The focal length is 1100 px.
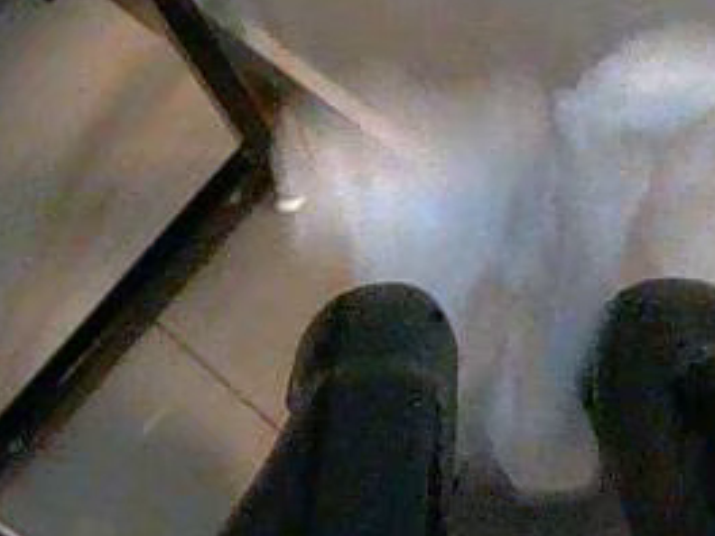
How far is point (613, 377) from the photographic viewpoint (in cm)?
8.8

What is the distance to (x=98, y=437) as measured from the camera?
0.81 m

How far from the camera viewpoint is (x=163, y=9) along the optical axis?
60.8 cm

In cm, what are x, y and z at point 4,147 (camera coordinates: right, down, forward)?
(-26.2, -9.0, 84.5)

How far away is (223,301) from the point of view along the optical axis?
81.4 cm

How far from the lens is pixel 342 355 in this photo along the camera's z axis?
0.273 ft

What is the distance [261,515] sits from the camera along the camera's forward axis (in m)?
0.07

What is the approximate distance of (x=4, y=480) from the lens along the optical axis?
31.86 inches

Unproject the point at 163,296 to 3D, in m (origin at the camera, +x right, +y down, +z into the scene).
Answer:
(-0.138, 0.020, 0.811)

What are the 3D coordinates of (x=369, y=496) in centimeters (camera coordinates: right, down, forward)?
(0.1, 1.4, 6.8)

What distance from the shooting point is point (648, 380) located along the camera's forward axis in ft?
0.27

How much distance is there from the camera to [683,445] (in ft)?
0.24
